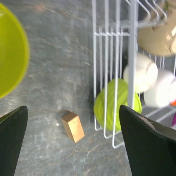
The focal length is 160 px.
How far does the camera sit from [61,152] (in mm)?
313

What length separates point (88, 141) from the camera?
359 millimetres

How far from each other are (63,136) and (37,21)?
0.210 m

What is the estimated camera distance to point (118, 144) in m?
0.428

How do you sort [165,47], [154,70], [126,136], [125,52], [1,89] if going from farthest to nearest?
[125,52], [154,70], [165,47], [1,89], [126,136]

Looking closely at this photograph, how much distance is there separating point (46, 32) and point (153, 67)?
0.237 m

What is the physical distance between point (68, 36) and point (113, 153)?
32.6 cm

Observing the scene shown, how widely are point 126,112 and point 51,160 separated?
232 millimetres

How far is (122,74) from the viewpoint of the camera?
36.0cm

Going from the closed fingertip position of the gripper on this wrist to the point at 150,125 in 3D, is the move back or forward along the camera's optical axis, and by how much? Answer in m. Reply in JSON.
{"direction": "back", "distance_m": 0.052}

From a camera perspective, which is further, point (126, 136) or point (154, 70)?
point (154, 70)

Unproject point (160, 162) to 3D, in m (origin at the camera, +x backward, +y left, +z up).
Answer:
(-0.081, -0.035, -0.037)

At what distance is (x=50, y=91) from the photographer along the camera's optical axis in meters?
0.271

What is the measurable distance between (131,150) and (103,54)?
0.250 m

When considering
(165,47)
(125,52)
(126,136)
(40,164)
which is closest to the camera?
(126,136)

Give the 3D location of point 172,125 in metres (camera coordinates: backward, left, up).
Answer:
(-0.675, -0.342, -0.153)

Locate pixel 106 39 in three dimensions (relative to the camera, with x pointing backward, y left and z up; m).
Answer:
(-0.334, -0.037, 0.101)

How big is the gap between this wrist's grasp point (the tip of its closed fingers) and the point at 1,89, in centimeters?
9.4

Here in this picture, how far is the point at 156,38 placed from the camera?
12.59 inches

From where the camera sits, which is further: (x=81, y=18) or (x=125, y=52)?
(x=125, y=52)

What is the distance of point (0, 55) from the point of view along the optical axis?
0.649 ft

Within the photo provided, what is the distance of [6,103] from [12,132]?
5.41 inches

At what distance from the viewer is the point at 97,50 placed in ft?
1.074

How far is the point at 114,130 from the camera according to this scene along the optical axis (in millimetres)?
297

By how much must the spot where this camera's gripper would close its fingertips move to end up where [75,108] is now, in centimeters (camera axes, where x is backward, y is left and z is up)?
(-16.7, 1.1, -2.1)

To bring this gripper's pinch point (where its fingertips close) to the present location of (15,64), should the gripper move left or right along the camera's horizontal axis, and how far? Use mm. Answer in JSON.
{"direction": "left", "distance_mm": 76}

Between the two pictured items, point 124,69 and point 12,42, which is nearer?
point 12,42
